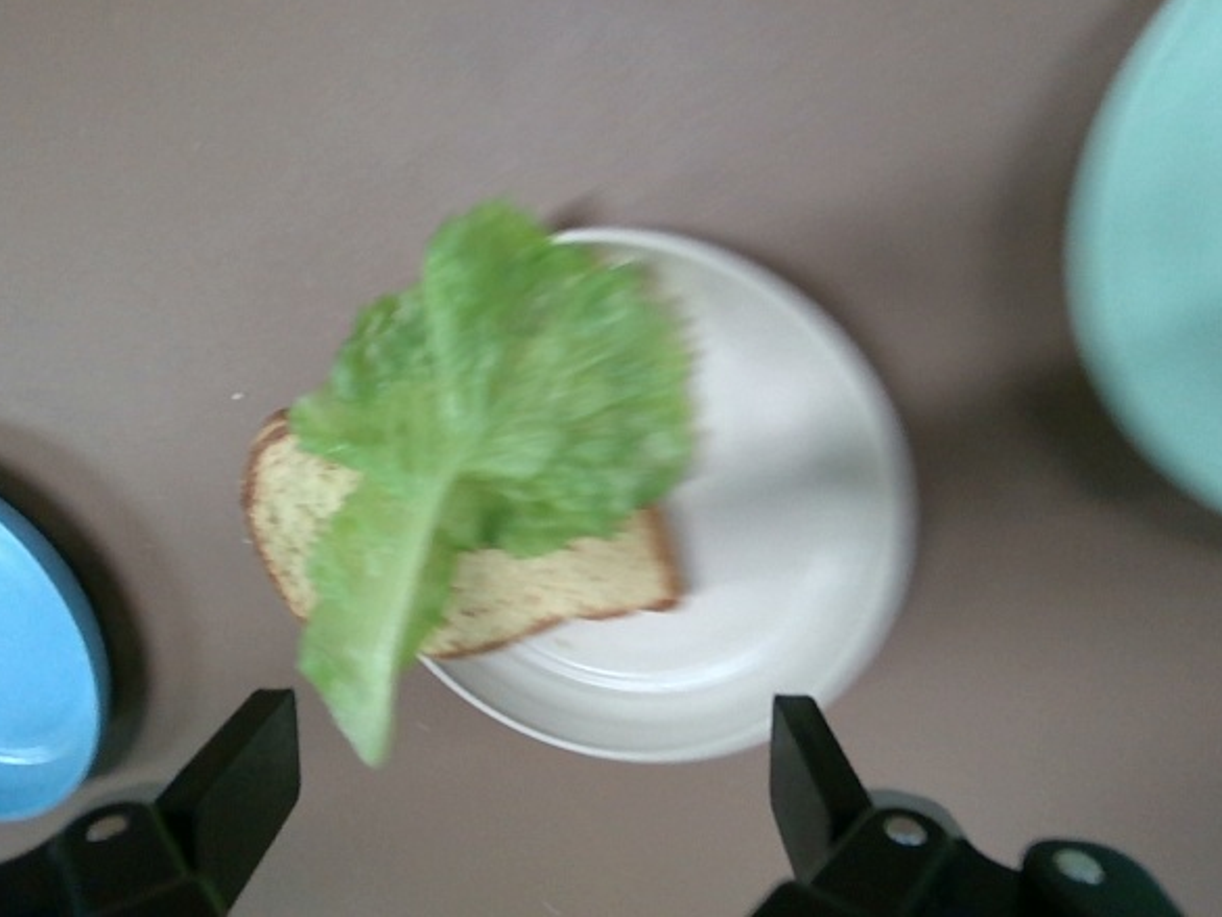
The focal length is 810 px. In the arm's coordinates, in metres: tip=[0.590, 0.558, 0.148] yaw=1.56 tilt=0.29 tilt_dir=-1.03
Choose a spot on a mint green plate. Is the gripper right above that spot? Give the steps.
Mint green plate: pixel (1164, 212)
Spot straight below the gripper: (650, 500)
Gap right in the picture ≈ 0.147 m
Gap up in the picture ≈ 0.096 m
Picture right, in the arm's axes = (cos(yaw), sin(yaw)) = (cos(1.56), sin(1.56)) = (0.011, 1.000)
Picture up, in the arm's axes = (-sin(yaw), cos(yaw)) = (-1.000, 0.011)
Move = gap right × picture right + gap up × picture up = 0.147 × (0.011, 1.000) + 0.096 × (-1.000, 0.011) = (-0.094, 0.148) m
Goal = tip + move = (0.590, 0.558) + (-0.094, 0.148) = (0.496, 0.706) m
Distance to move = √((-0.094)² + 0.148²) = 0.175 m
Lined up (within 0.02 m)? 0.175 ≥ 0.02, so no
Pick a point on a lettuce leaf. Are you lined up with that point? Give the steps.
Lettuce leaf: pixel (504, 400)
Spot straight below the gripper: (650, 500)
Gap right in the picture ≈ -0.022 m
Gap up in the picture ≈ 0.055 m
Picture right, in the arm's axes = (cos(yaw), sin(yaw)) = (cos(1.56), sin(1.56)) = (0.011, 1.000)
Picture up, in the arm's axes = (-sin(yaw), cos(yaw)) = (-1.000, 0.011)
Move = gap right × picture right + gap up × picture up = -0.022 × (0.011, 1.000) + 0.055 × (-1.000, 0.011) = (-0.055, -0.021) m
Goal = tip + move = (0.590, 0.558) + (-0.055, -0.021) = (0.535, 0.537) m
Distance to move = √((-0.055)² + (-0.021)²) = 0.059 m
Lined up (within 0.02 m)? 0.059 ≥ 0.02, so no
